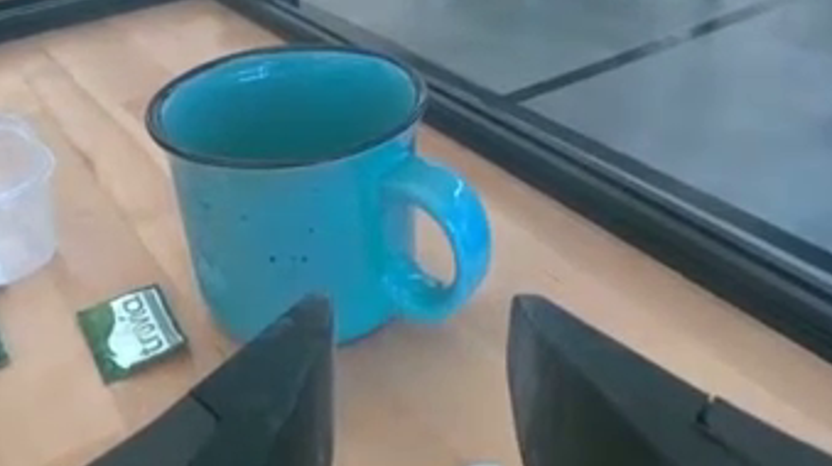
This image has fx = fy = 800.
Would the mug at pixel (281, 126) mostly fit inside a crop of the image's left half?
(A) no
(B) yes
(B)
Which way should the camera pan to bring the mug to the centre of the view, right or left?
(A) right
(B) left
(B)
